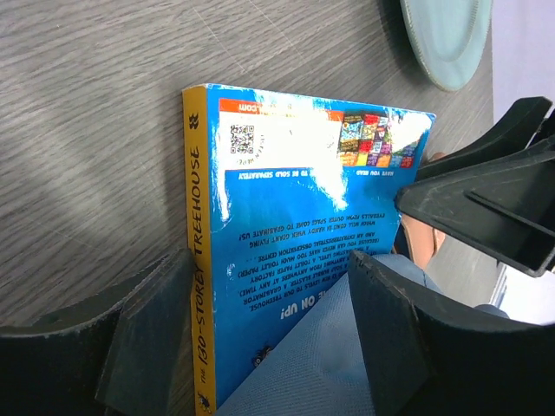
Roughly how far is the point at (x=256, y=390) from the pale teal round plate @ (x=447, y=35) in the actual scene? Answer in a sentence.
I get 32.4 centimetres.
